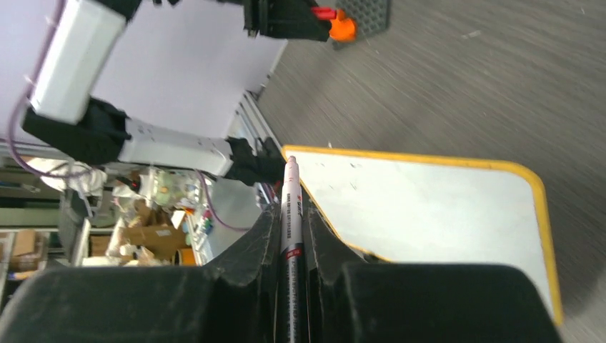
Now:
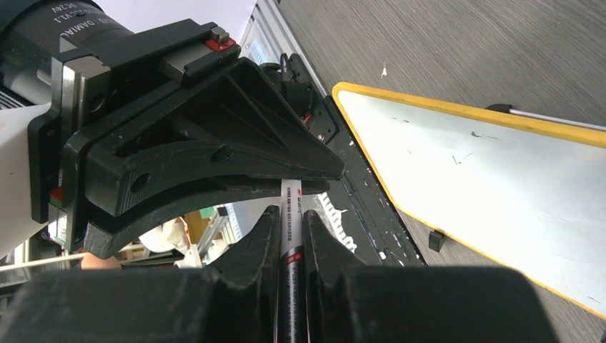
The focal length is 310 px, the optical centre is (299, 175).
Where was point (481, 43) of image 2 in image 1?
[384, 123]
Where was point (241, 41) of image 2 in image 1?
[228, 129]
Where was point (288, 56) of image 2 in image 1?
[263, 139]
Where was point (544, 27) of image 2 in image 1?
[414, 112]
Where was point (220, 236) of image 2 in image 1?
hidden
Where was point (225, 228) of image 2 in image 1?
hidden
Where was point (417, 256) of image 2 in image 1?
hidden
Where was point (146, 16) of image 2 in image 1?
[155, 112]
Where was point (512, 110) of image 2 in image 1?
hidden
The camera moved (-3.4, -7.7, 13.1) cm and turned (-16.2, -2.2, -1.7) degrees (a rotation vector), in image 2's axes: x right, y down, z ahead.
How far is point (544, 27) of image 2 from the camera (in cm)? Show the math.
Match in image 1: (414, 112)
Lens distortion: small
With the camera's turn undone = (414, 112) rotated by (16.2, 2.2, 1.7) degrees = (444, 15)
Parallax in x = 444 - 544 = -100 px
Pixels from centre = 444 - 299 = 145 px
Depth = (focal length × move right - pixels from centre × move ahead) / parallax = (310 × (-3.4) - 145 × 13.1) / (-100) = (-1054 - 1899.5) / (-100) = -2953.5 / (-100) = 29.5 cm
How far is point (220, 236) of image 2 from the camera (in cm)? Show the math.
Match in image 1: hidden, so can't triangulate
Depth ≈ 94.7 cm
